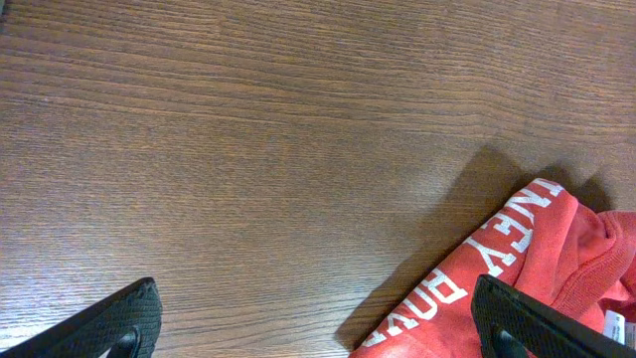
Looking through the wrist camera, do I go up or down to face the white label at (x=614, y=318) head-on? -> down
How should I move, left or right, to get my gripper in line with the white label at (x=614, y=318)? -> right
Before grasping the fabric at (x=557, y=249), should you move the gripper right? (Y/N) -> Y
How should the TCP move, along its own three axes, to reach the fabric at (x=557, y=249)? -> 0.170 m right, 0.071 m down and 0.111 m forward
